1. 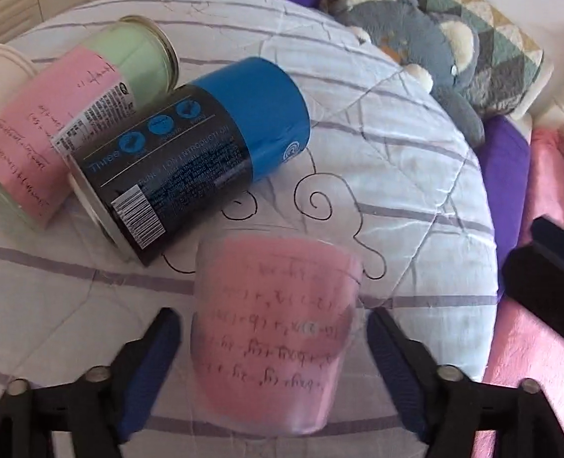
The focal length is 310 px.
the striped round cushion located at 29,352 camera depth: 10.8 centimeters
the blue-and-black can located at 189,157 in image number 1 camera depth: 11.6 centimeters
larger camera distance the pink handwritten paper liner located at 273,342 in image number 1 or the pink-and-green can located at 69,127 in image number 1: the pink-and-green can
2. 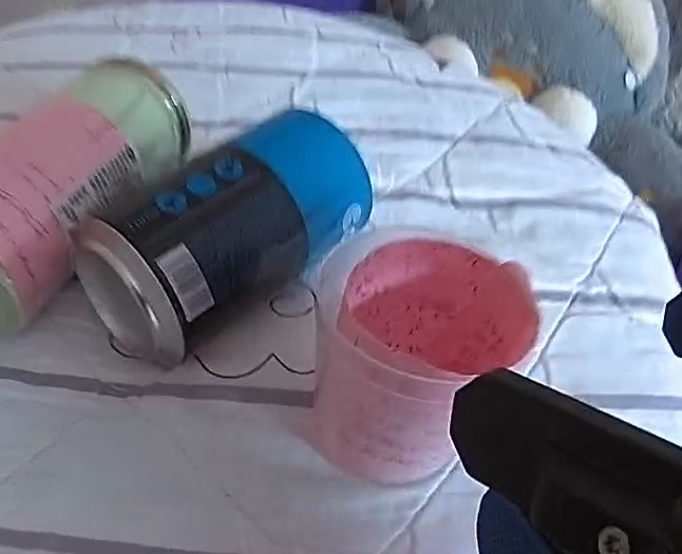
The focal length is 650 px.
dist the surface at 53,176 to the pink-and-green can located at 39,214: 1.8 centimeters
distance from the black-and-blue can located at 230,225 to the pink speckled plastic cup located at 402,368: 8.8 centimeters
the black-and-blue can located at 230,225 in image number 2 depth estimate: 22.9 centimeters
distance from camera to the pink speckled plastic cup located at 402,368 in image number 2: 17.8 centimeters
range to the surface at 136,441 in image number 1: 10.5 centimeters
